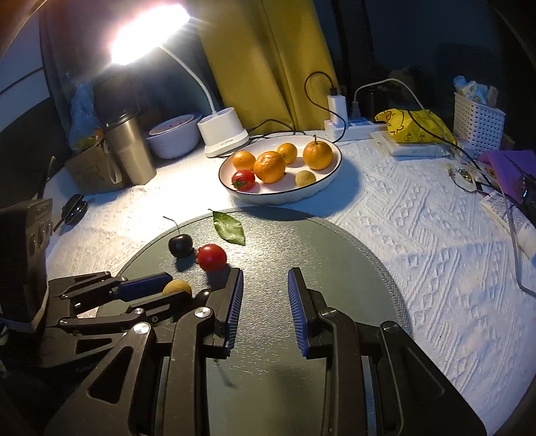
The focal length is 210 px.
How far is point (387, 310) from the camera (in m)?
0.127
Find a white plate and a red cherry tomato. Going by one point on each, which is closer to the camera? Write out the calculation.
White plate: pixel (287, 193), depth ≈ 21.9 cm
Red cherry tomato: pixel (211, 256), depth ≈ 17.9 cm
Comparison: 17.9 < 21.9
Closer to the camera: red cherry tomato
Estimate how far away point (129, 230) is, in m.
0.281
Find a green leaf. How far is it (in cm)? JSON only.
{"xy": [229, 229], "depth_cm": 23.1}
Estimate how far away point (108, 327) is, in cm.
8.9
